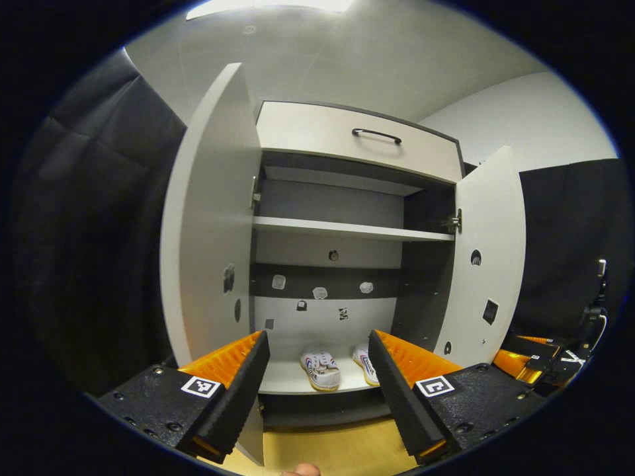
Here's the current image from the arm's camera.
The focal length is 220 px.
Camera-to-surface at (180, 217) range (inches)? Use a full sentence.
From the lens, the surface at (180, 217) is about 4.6 inches away.
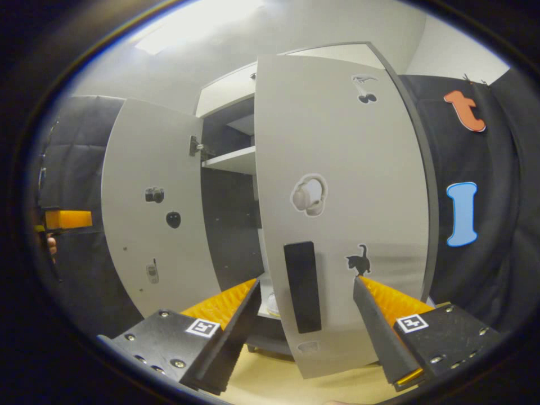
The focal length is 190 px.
Camera-to-surface at (232, 171) range (inches)? Use a full sentence.
From the lens, the surface at (232, 171) is about 24.0 inches away.
